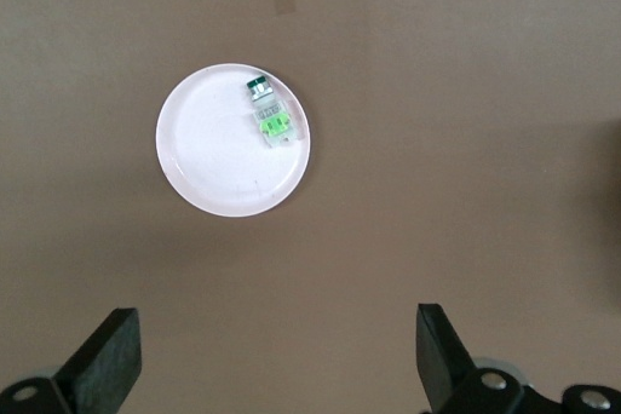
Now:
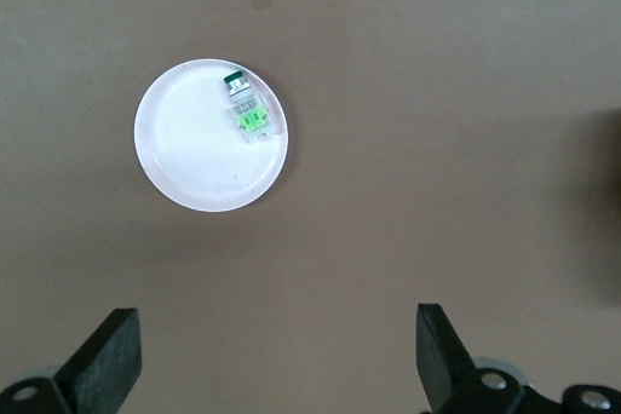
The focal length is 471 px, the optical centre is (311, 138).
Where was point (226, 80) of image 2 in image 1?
[249, 85]
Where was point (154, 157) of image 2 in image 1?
[175, 162]
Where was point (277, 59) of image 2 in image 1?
[300, 65]
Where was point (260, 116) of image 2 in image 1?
[283, 121]
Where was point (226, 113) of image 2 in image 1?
[249, 118]
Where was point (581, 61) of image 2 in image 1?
[601, 68]
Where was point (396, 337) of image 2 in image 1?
[414, 342]
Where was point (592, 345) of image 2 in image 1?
[609, 351]
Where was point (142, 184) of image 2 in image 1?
[162, 188]
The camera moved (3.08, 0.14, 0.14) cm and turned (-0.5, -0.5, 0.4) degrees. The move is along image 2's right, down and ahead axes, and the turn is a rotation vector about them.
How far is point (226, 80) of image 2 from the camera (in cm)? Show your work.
Match in image 1: (249, 85)
Lens distortion: small
With the camera's turn undone = (249, 85) rotated by (0.5, 0.5, -0.4) degrees = (253, 81)
Parallax in x = 253 - 226 = 27 px
Pixels from centre = 253 - 311 = -58 px
Depth = (focal length * move right - pixels from centre * move ahead) / parallax = (471 * 3.08 - (-58) * 0.14) / 27 = (1450.68 - (-8.12)) / 27 = 1458.8 / 27 = 54.0 cm
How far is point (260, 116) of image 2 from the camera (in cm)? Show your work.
Match in image 1: (283, 121)
Lens distortion: small
With the camera's turn undone = (283, 121) rotated by (0.5, 0.5, -0.4) degrees = (287, 117)
Parallax in x = 287 - 260 = 27 px
Pixels from centre = 287 - 311 = -24 px
Depth = (focal length * move right - pixels from centre * move ahead) / parallax = (471 * 3.08 - (-24) * 0.14) / 27 = (1450.68 - (-3.36)) / 27 = 1454.04 / 27 = 53.9 cm
